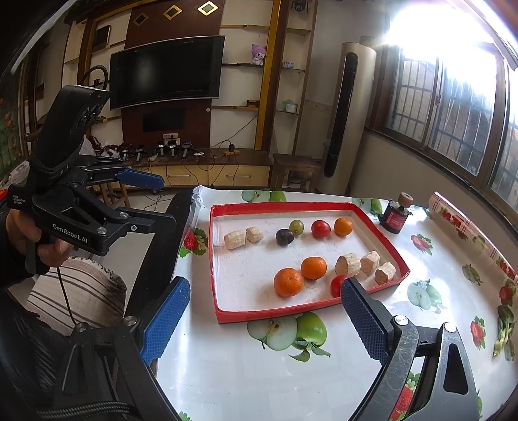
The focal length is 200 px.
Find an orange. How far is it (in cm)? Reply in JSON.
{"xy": [313, 268], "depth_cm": 25.1}
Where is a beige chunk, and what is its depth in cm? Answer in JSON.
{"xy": [369, 262], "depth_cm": 26.9}
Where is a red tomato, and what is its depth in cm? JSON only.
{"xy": [320, 228], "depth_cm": 32.8}
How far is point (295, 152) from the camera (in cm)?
210.2
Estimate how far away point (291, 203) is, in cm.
36.9
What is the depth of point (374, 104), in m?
1.580
